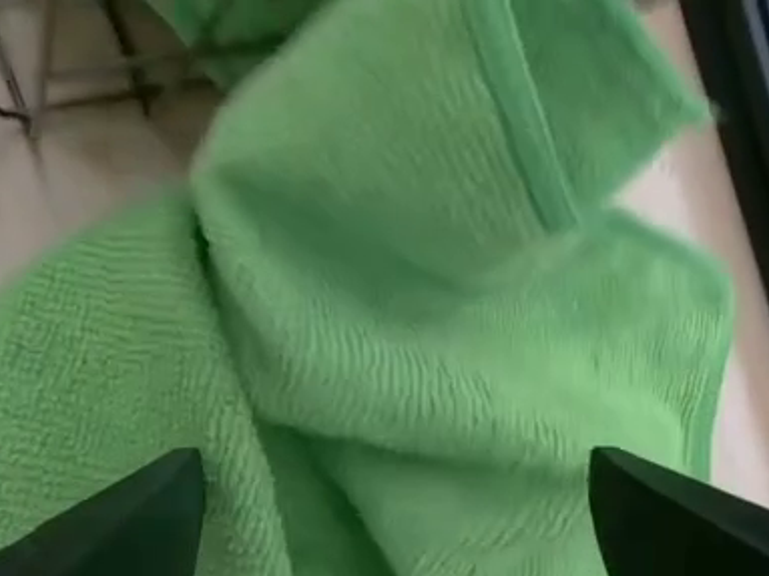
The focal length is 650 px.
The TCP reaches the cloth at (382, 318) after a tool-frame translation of 0.2 centimetres left, 2.3 centimetres up and 1.5 centimetres forward.
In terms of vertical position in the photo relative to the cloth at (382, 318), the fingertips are further down.
